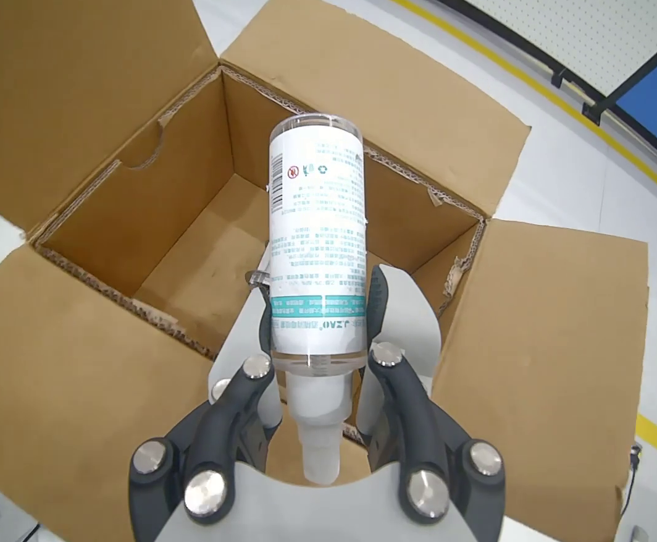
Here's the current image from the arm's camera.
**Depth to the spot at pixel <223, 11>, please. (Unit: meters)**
about 1.34 m

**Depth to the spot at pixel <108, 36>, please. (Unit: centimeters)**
about 20 cm

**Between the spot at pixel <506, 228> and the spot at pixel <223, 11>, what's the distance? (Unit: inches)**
about 67 in

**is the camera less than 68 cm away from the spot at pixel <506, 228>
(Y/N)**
Y

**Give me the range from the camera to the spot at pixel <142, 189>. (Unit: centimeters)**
about 27 cm

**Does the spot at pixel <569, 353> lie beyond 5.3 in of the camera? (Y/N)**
Y

